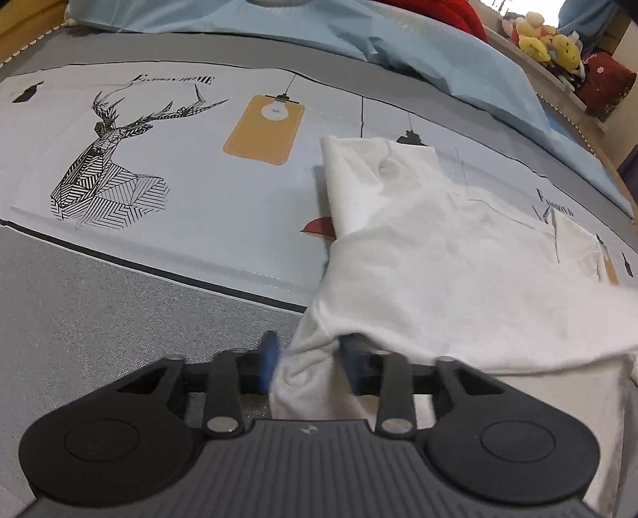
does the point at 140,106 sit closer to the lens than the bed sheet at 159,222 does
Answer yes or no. No
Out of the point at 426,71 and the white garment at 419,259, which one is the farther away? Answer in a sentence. From the camera's viewpoint, the farther of the point at 426,71 and the white garment at 419,259 is the point at 426,71.
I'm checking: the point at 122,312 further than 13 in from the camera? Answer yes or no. No
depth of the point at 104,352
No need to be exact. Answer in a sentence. From the viewpoint of this photo, the point at 104,352 is 6 in away.
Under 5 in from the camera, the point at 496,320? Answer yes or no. No
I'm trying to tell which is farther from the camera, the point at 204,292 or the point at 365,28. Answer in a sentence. In this photo, of the point at 204,292 and the point at 365,28, the more distant one is the point at 365,28.
